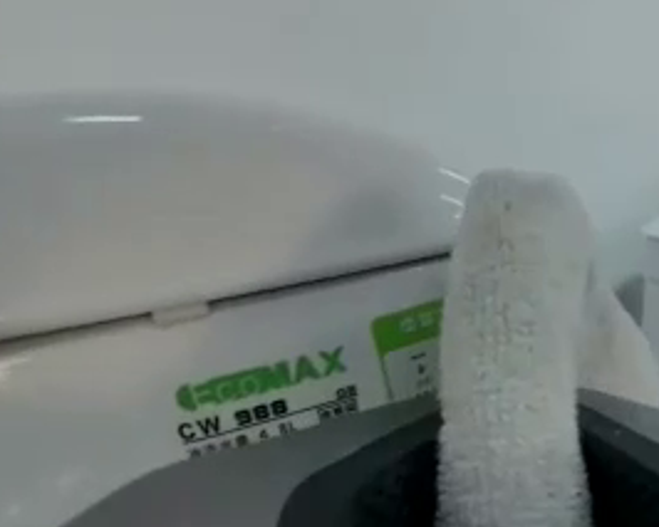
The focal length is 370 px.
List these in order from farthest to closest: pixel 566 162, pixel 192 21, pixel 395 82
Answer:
pixel 566 162 > pixel 395 82 > pixel 192 21

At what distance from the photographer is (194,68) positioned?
36.0 cm

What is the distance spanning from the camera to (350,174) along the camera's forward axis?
1.403ft

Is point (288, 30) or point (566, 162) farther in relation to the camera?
point (566, 162)

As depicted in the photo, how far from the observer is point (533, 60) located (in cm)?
46.3

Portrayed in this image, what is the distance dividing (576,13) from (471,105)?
1.036ft

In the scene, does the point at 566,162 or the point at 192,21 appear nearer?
the point at 192,21

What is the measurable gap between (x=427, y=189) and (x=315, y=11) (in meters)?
0.247

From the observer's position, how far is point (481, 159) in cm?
47.4

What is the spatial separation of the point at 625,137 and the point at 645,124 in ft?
0.355

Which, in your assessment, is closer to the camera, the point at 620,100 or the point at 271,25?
the point at 271,25

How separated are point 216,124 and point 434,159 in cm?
25.5

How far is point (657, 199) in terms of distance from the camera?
66.6 cm

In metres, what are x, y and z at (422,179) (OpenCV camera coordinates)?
(0.111, -0.105, 0.455)

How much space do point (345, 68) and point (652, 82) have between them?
2.486ft

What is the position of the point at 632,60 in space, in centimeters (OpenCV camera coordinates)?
(60.7, -44.1, 53.6)

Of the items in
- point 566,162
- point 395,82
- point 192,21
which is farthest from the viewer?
point 566,162

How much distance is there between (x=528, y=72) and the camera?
0.464m

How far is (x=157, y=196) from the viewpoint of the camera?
1.219ft

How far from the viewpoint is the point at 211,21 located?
0.352 m

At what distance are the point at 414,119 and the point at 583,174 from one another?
0.366 meters

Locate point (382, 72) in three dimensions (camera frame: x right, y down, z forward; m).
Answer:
(0.049, -0.221, 0.409)

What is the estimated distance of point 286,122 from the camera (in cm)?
39.7
